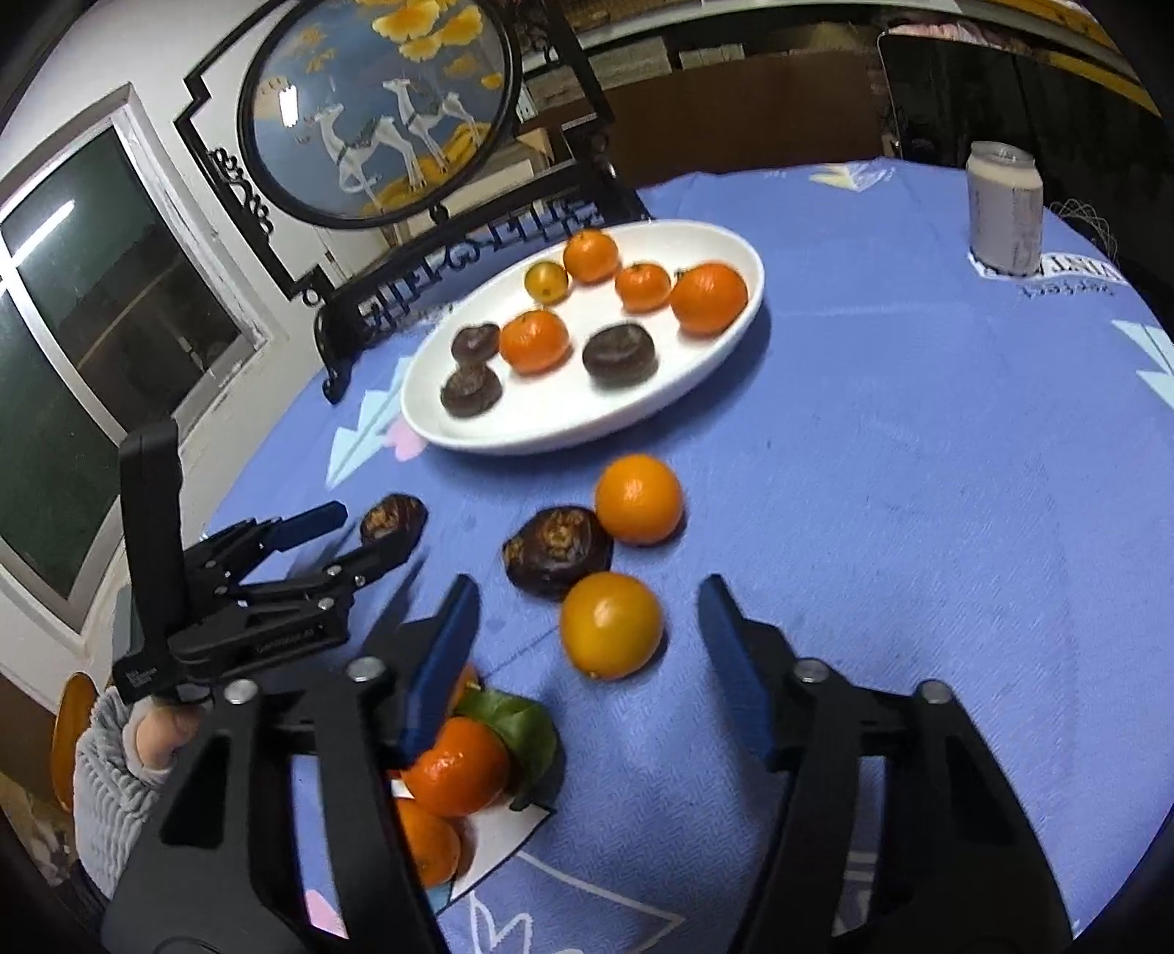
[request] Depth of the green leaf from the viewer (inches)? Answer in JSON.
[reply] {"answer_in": 5}
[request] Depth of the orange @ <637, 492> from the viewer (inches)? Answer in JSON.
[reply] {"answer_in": 7}
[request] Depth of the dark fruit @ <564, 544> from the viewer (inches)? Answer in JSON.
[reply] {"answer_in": 7}
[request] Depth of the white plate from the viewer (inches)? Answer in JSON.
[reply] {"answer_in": 10}
